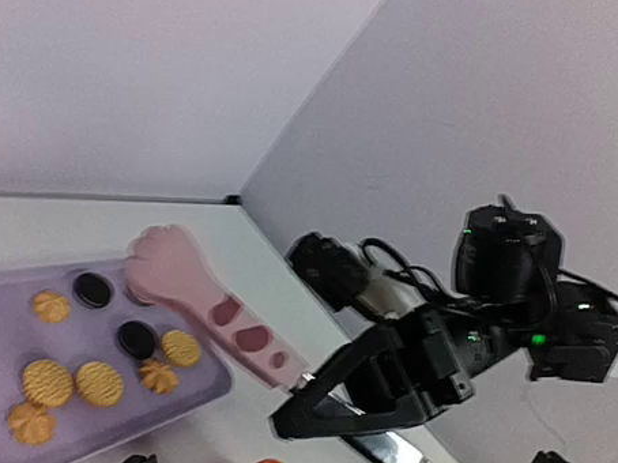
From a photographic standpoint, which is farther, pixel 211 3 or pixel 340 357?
pixel 211 3

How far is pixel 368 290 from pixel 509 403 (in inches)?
20.38

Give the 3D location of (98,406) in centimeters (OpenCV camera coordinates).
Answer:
(-20.2, 16.3, 38.9)

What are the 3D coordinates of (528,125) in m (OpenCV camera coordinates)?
(0.337, -0.166, 0.650)

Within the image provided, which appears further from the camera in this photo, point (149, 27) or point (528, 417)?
point (528, 417)

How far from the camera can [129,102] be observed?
601mm

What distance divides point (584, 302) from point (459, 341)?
4.62 inches

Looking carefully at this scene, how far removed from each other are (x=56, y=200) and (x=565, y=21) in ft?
2.649

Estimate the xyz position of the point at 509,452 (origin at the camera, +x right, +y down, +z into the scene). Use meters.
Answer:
(0.329, 0.367, 0.658)

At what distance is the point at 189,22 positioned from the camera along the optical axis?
1.866 ft

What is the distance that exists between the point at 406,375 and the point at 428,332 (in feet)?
0.091

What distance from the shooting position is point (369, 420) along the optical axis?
0.792 feet

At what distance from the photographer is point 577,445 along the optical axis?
0.597 meters

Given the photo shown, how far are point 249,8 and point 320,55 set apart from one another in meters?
0.209

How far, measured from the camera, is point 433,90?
2.418ft

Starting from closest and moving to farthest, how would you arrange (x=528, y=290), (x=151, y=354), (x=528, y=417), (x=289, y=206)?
(x=528, y=290) → (x=151, y=354) → (x=528, y=417) → (x=289, y=206)

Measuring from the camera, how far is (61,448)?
334mm

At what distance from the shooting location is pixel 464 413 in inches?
27.62

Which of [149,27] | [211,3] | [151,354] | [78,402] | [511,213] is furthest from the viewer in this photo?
[211,3]

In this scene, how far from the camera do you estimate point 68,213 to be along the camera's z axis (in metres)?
0.577

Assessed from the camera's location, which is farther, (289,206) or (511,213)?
(289,206)

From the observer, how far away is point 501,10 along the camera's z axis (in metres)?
0.666

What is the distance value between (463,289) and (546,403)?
47.3cm
